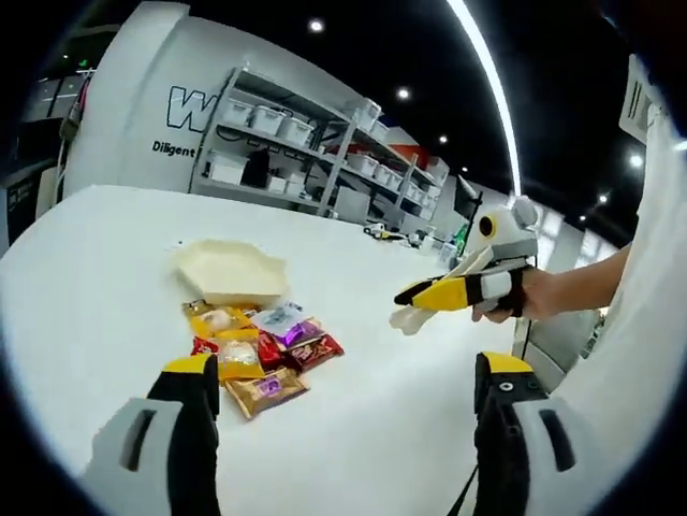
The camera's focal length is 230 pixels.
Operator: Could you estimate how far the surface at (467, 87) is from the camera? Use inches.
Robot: approx. 84.7in
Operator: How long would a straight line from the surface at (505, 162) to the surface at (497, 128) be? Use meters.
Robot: approx. 1.449m
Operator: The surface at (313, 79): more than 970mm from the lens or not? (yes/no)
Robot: yes
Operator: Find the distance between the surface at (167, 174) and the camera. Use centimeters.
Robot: approx. 175.5cm
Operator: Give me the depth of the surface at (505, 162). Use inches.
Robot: approx. 152.1in
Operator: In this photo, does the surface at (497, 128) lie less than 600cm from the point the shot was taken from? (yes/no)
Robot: yes
